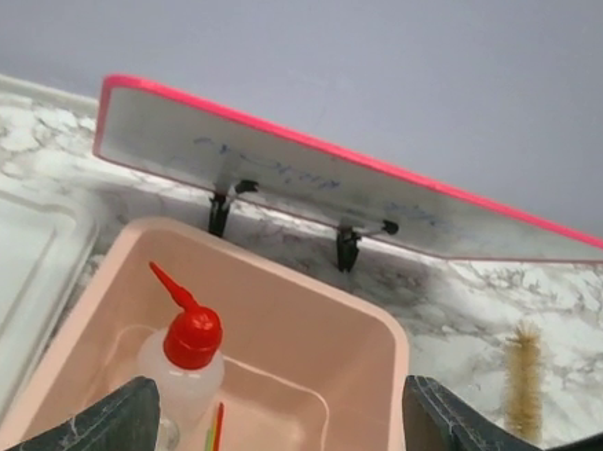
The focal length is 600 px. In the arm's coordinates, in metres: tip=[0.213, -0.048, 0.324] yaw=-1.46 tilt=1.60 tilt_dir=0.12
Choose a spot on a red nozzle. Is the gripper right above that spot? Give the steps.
Red nozzle: at (192, 345)
Going straight down, the gripper lands: below the picture
Gap right in the picture ≈ 0.001 m
Gap up in the picture ≈ 0.145 m
Picture right, in the arm's axes = (cos(yaw), sin(yaw)) = (cos(-1.46), sin(-1.46)) = (0.111, -0.994)
Picture up, in the arm's axes = (-sin(yaw), cos(yaw)) = (0.994, 0.111)
Move = gap right × picture right + gap up × picture up = 0.001 × (0.111, -0.994) + 0.145 × (0.994, 0.111) = (0.144, 0.015) m
Goal = tip + move = (0.213, -0.048) + (0.144, 0.015) = (0.357, -0.033) m
Length of the move = √(0.144² + 0.015²) = 0.145 m
Lined up (within 0.02 m)? 0.145 ≥ 0.02, so no
